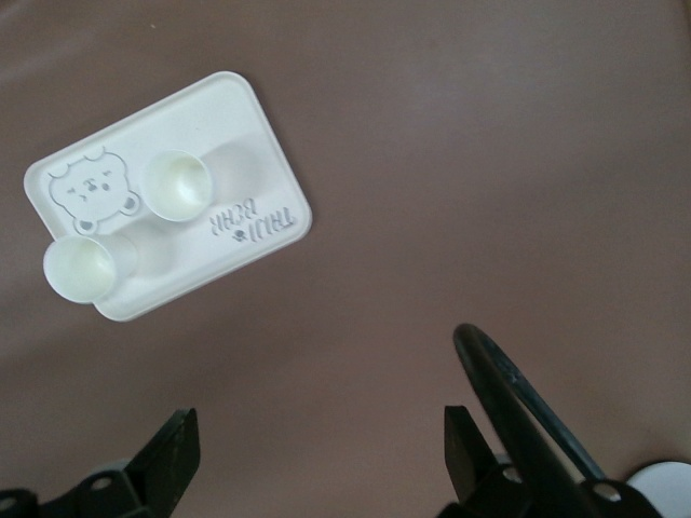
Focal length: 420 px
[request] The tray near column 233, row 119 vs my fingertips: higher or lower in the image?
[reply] higher
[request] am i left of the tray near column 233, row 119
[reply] no
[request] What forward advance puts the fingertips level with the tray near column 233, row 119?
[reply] 36.7 centimeters
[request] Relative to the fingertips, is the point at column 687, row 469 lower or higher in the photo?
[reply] lower
